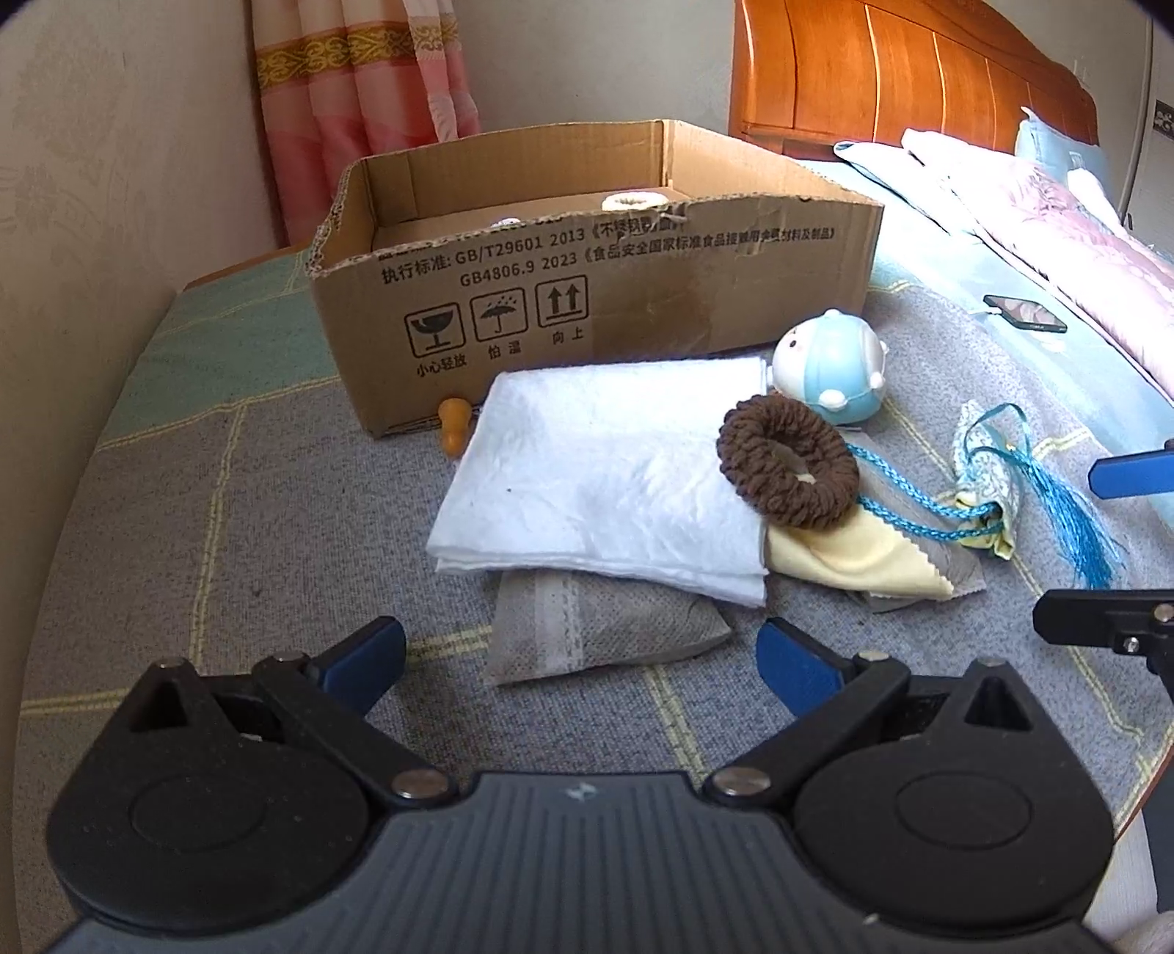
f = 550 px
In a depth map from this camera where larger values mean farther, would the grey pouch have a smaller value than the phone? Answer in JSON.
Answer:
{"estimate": "yes"}
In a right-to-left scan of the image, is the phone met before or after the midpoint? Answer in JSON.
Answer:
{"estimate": "before"}
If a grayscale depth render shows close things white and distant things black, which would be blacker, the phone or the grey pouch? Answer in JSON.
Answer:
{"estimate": "the phone"}
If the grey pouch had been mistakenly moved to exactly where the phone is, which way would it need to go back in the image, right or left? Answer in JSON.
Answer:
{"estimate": "left"}
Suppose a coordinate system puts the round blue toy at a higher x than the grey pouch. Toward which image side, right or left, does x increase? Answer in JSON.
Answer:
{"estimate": "right"}
